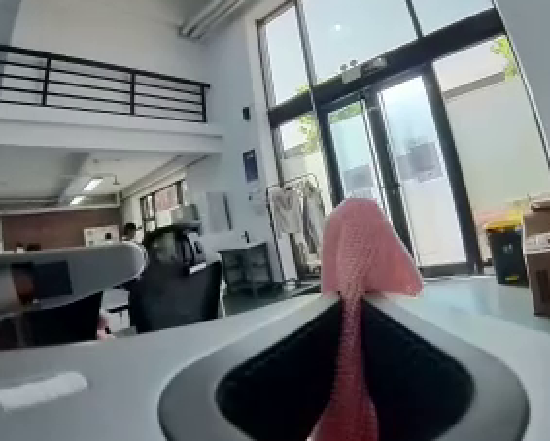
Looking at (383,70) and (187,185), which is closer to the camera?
(383,70)

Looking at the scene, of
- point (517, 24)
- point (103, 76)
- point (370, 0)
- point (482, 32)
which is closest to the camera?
point (517, 24)

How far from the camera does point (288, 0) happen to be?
12.761 ft

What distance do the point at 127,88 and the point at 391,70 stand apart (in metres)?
3.93

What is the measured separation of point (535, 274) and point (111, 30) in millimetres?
6121

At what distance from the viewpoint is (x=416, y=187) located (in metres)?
2.97

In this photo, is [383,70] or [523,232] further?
[383,70]

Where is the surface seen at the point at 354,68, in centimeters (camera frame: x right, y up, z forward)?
(92.6, 186.0, 321.8)

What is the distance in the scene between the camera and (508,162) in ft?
7.19

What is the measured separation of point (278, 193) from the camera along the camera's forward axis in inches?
157.15

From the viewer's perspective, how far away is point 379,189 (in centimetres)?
330.7

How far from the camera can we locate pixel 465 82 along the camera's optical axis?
2.33 metres

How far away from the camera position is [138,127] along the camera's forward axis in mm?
4163

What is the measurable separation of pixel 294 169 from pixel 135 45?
3.38 meters

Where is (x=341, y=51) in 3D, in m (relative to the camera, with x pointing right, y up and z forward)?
(0.792, 2.211, 3.391)

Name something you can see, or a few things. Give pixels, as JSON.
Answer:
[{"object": "cloth", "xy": [356, 265]}]

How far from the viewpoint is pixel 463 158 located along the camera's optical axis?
2.52m

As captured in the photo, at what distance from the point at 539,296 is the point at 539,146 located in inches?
56.83
